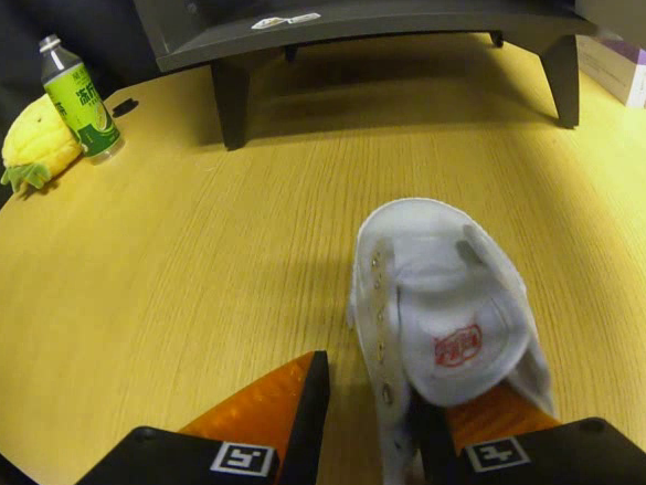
Input: Please report the distance between the lens and point (x=146, y=271). Use inches. Format: JSON
Output: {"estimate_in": 10.8}
Input: If I'm looking through this camera, how far away is the green bottle at (x=77, y=98)? Use inches. Format: JSON
Output: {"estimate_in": 13.9}
Input: Does point (x=201, y=451) appear closer to the camera than point (x=339, y=259) in this picture? Format: JSON
Output: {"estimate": true}
Input: distance the dark grey shoe cabinet at (x=359, y=11) and point (x=201, y=451)
Use inches. Format: JSON
Output: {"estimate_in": 12.8}
Input: Next, the distance between the purple-and-white box at (x=635, y=70) and the green bottle at (x=77, y=98). Use inches. Format: JSON
Output: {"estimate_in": 25.9}
Input: How much extra depth does point (x=318, y=61) have over point (x=179, y=296)? Use inches. Format: JSON
Output: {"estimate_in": 8.9}
Input: Range to the dark grey shoe cabinet at (x=359, y=11)? Use inches. Format: JSON
Output: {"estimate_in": 9.3}
